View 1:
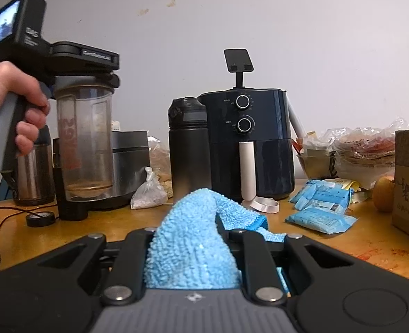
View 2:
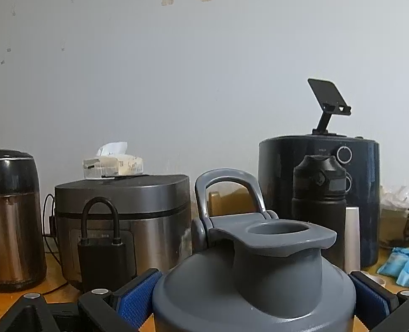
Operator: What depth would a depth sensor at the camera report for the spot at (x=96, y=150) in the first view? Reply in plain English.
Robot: That's 32.8 centimetres.
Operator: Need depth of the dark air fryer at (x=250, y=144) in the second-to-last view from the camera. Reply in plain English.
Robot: Maybe 57.8 centimetres.
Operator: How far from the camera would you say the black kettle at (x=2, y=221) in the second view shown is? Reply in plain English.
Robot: Estimated at 50.7 centimetres.
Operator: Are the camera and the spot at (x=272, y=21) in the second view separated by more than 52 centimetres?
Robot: Yes.
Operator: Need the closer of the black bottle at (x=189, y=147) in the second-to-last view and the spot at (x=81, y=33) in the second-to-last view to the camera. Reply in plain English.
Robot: The black bottle at (x=189, y=147) in the second-to-last view is nearer the lens.
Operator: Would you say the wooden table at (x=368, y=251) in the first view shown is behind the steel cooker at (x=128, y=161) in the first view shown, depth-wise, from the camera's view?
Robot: No.
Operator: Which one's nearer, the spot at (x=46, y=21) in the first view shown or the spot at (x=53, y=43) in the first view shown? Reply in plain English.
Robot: Pretty sure it's the spot at (x=53, y=43) in the first view shown.
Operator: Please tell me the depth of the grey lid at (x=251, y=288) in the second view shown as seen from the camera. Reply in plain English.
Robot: About 9.8 centimetres.
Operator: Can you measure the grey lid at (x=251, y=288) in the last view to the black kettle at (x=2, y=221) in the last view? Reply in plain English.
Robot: The distance is about 58.2 centimetres.
